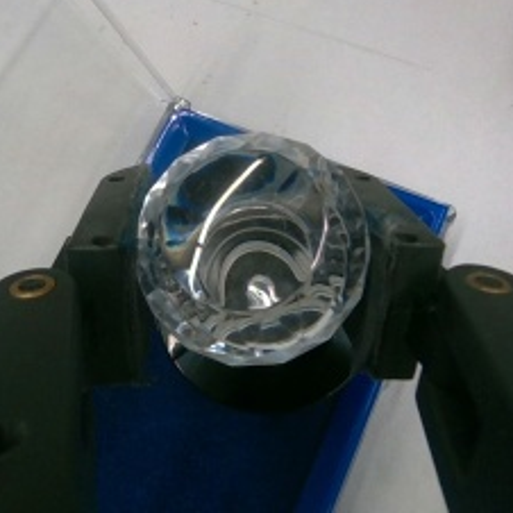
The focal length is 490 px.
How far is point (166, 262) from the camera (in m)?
0.092
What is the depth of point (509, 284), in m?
0.077
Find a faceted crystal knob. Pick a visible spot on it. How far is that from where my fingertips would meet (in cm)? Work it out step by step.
Where the fingertips would meet: at (233, 219), depth ≈ 10.8 cm
Faceted crystal knob: at (248, 219), depth ≈ 9.8 cm
Forward = object depth − fingertip depth = 9.8 − 10.8 = -1.0 cm
Right of the fingertips ≈ 0.3 cm
Down from the fingertips ≈ 0.0 cm
Total distance = √(forward² + right² + down²) = √((-1.0)² + 0.3² + 0.0²) = 1.0 cm
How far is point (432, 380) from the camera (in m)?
0.080
